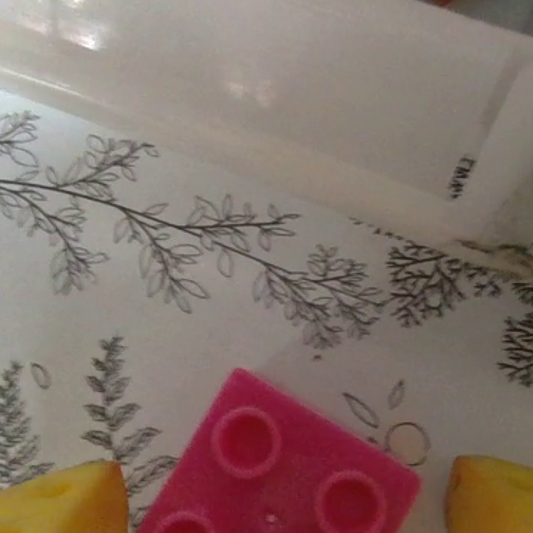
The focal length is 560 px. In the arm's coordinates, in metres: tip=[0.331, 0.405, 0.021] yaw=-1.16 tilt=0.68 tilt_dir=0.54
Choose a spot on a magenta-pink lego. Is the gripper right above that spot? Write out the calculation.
Magenta-pink lego: pixel (276, 513)
Where the gripper would land: (290, 489)
Error right in the picture ≈ 0.000 m
Error up in the picture ≈ -0.001 m
Picture right, in the arm's axes = (cos(yaw), sin(yaw)) = (cos(-1.16), sin(-1.16)) = (0.399, -0.917)
Picture up, in the arm's axes = (-sin(yaw), cos(yaw)) = (0.917, 0.399)
Move = error right · picture right + error up · picture up = 0.000 · (0.399, -0.917) + (-0.001) · (0.917, 0.399) = (-0.001, 0.000) m
Target = tip + move = (0.331, 0.405) + (-0.001, 0.000) = (0.330, 0.405) m
Distance to move = √((-0.001)² + 0.000²) = 0.001 m
Lined up (within 0.02 m)? 0.001 < 0.02, so yes
